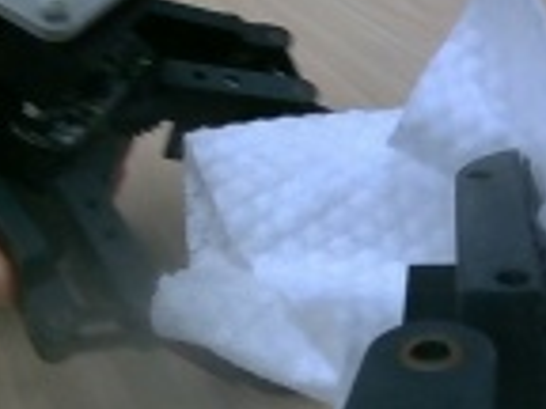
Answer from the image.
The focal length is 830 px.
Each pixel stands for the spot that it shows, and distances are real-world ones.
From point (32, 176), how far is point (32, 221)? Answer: 1.4 centimetres
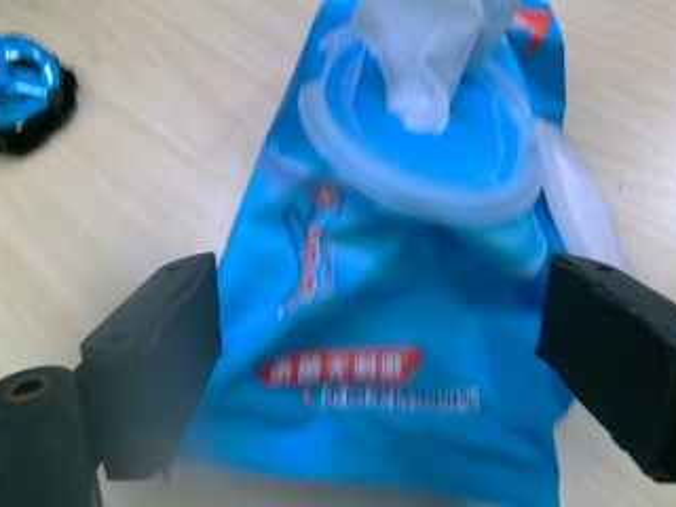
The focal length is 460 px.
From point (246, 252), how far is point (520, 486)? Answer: 10.3 centimetres
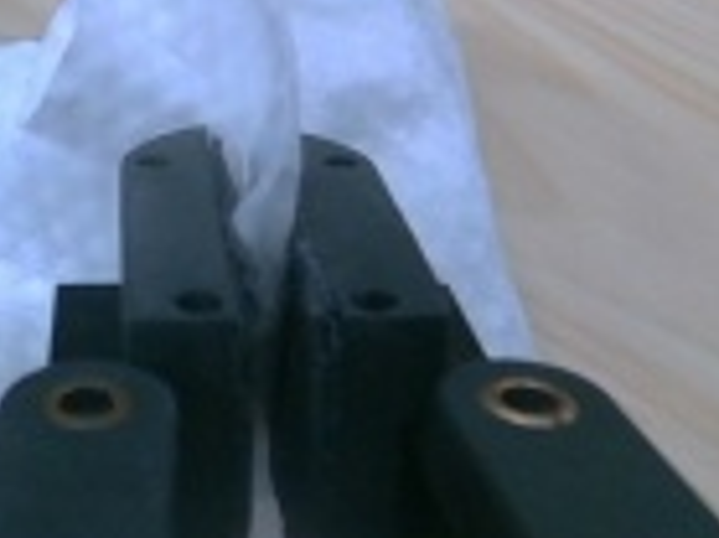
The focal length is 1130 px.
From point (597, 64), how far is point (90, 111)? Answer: 10.7 centimetres
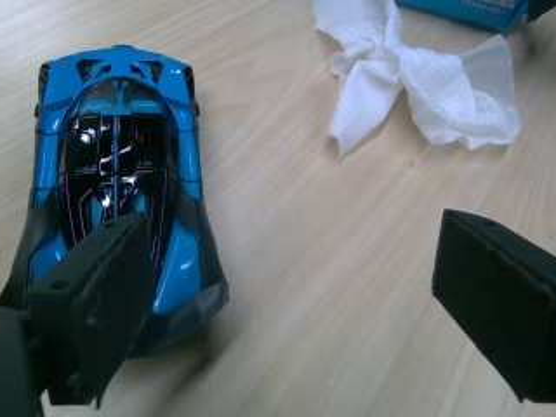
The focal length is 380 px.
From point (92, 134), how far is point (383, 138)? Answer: 15.2 centimetres
